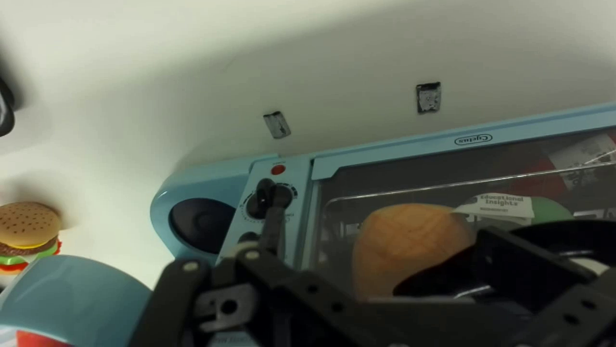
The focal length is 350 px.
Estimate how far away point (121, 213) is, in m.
0.430
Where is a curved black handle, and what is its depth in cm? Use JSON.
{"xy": [7, 99], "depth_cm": 31.7}
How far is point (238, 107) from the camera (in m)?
0.320
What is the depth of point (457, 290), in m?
0.155
